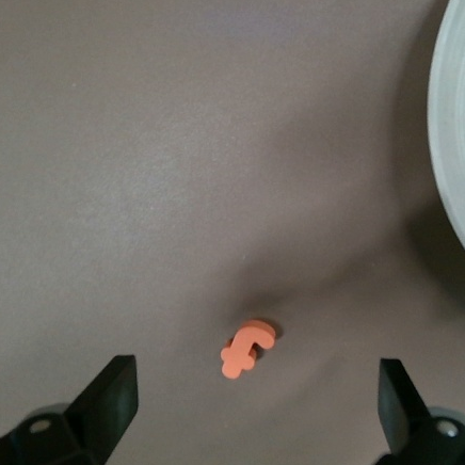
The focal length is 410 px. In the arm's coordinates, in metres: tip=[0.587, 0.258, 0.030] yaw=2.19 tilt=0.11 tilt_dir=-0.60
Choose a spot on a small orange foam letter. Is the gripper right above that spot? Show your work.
Small orange foam letter: pixel (239, 356)
Where the gripper would land: (271, 335)
Gap right in the image ≈ -0.015 m
Gap up in the image ≈ -0.011 m
Image right, in the arm's axes = (cos(yaw), sin(yaw)) = (cos(2.19), sin(2.19)) = (-0.580, 0.814)
Image up, in the arm's axes = (-sin(yaw), cos(yaw)) = (-0.814, -0.580)
Move = gap right × image right + gap up × image up = -0.015 × (-0.580, 0.814) + (-0.011) × (-0.814, -0.580) = (0.018, -0.006) m
Target = tip + move = (0.587, 0.258) + (0.018, -0.006) = (0.605, 0.252) m
Length of the move = √(0.018² + (-0.006)²) = 0.019 m
Lined up (within 0.02 m)? 0.019 < 0.02, so yes
